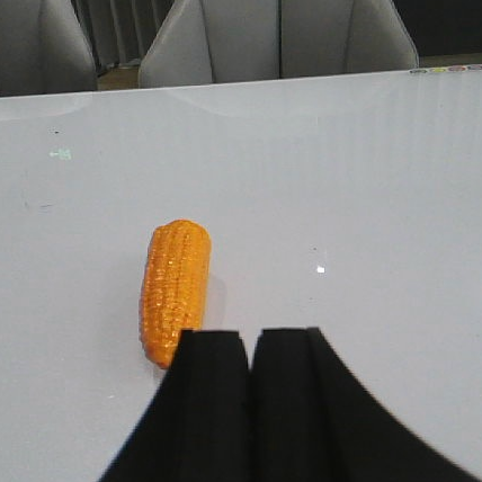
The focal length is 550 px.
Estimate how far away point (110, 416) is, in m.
0.322
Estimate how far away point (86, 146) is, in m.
0.693
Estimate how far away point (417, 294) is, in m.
0.394
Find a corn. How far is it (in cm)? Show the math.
Position in the image: (179, 251)
Edge pixels: (142, 290), (205, 297)
Apparent size = √((205 - 142)² + (297 - 290)²) = 63 px
Actual size ≈ 4.2 cm
Depth = focal length × actual size / apparent size = 550 × 4.2 / 63 = 36.7 cm
